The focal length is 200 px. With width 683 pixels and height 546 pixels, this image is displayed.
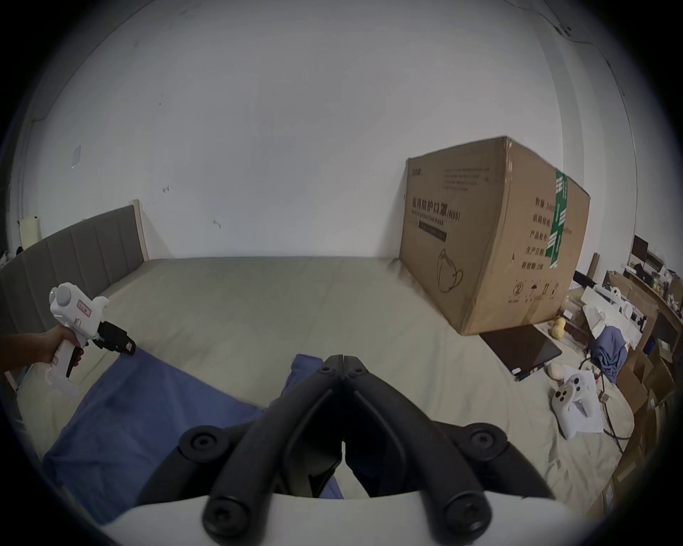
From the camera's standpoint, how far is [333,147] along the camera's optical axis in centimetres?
78.0

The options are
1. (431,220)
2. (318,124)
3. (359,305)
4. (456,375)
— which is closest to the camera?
(456,375)

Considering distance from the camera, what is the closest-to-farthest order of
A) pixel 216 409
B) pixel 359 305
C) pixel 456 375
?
pixel 216 409
pixel 456 375
pixel 359 305

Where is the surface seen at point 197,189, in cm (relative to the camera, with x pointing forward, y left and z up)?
(79.3, 71.9, 42.1)

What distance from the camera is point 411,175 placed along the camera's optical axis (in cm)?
80.5

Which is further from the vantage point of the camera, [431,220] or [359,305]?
[431,220]

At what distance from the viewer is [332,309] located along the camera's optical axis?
0.554 m

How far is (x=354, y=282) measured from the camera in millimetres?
715

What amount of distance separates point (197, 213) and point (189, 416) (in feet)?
3.150

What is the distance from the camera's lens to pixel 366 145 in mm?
781

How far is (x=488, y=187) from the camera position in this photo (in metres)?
0.348

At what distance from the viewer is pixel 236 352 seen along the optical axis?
37.2cm

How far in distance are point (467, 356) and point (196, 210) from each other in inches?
48.60

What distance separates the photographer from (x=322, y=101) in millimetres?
680

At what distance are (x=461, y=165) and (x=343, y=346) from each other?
559 millimetres

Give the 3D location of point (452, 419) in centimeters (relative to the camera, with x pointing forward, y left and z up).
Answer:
(24.7, -18.6, -24.4)

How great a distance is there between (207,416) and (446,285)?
0.653m

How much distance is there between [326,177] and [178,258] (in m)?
0.904

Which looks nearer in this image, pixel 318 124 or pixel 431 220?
pixel 431 220

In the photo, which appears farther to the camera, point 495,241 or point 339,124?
point 339,124

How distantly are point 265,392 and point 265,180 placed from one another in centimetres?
84.3

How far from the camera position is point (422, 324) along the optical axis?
0.499m

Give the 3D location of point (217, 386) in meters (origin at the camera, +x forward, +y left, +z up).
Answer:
(0.287, 0.225, -0.206)
